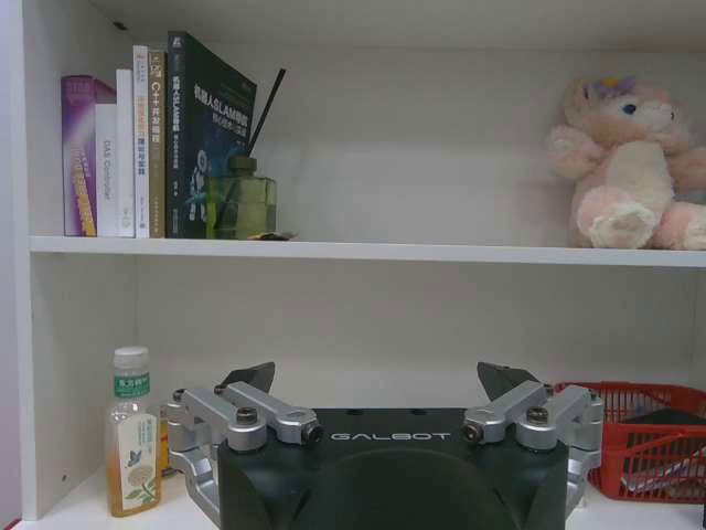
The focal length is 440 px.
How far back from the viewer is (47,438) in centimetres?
54.3

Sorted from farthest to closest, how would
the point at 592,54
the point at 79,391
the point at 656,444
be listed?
the point at 592,54 → the point at 79,391 → the point at 656,444

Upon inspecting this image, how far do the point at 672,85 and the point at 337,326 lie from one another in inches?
27.11

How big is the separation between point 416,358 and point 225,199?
40.9 centimetres

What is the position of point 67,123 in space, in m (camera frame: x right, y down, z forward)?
(-0.368, -0.190, 0.553)

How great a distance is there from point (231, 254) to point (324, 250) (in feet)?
0.355

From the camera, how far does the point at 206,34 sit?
0.688m

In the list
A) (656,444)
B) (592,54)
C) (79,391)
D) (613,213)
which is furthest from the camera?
(592,54)

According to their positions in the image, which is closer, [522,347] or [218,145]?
[218,145]

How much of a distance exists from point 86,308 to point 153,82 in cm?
32.7

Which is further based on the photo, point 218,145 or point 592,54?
point 592,54

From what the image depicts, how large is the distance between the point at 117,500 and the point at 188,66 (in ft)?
1.805

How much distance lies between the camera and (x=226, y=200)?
0.615 metres

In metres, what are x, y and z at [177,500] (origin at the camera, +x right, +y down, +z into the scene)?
(-0.238, 0.308, 0.579)

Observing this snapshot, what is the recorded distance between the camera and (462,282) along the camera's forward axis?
2.440 ft

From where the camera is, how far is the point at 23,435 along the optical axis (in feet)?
1.704

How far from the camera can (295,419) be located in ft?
0.452

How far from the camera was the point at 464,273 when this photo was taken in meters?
0.743

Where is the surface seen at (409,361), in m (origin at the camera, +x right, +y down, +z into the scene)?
(0.096, 0.156, 0.754)

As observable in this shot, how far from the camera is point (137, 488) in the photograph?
542 millimetres

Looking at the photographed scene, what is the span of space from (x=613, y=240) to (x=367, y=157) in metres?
0.390

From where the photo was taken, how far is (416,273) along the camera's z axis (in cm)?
74.3

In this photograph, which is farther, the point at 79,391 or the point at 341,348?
the point at 341,348
